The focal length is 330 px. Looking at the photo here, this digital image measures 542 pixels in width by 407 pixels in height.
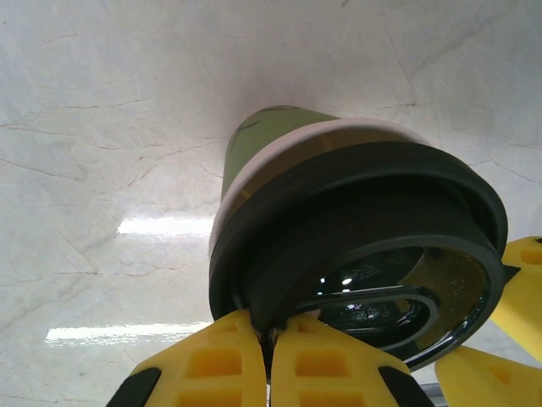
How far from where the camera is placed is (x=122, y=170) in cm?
19.6

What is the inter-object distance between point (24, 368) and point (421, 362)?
0.28 m

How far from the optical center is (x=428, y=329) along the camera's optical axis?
3.98 inches

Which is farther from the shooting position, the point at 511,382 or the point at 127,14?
the point at 127,14

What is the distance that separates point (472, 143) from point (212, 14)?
0.627 feet

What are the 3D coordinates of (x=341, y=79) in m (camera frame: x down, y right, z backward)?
(-0.074, 0.045, -0.196)

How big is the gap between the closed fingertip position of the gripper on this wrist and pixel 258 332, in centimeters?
1.6

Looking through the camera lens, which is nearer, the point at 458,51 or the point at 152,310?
the point at 458,51

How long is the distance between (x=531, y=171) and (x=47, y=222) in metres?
0.34

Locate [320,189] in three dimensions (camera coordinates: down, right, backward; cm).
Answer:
(-0.3, 1.2, -7.1)

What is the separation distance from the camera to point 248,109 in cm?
19.4

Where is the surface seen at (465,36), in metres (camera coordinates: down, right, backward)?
(-0.101, 0.120, -0.198)

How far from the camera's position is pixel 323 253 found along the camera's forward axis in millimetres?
69

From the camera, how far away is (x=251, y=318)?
8.3 centimetres

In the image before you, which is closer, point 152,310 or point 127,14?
point 127,14

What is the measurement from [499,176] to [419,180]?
22.2 centimetres

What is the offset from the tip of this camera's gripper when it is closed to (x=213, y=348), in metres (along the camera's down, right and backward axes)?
(-0.004, -0.012, 0.021)

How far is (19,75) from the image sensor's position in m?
0.17

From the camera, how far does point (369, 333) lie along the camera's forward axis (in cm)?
10.3

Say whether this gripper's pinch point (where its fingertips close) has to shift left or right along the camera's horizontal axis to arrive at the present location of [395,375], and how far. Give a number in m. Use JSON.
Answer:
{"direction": "right", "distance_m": 0.023}

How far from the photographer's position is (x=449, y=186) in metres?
0.08

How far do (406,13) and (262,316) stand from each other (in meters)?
0.19

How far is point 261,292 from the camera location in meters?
0.08

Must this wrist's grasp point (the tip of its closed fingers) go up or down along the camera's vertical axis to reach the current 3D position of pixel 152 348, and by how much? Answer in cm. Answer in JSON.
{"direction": "down", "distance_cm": 7.8}

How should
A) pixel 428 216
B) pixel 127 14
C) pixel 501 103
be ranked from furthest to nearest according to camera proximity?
pixel 501 103 → pixel 127 14 → pixel 428 216

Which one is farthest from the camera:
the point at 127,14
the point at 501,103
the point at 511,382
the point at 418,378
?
the point at 418,378

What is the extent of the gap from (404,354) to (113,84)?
182 mm
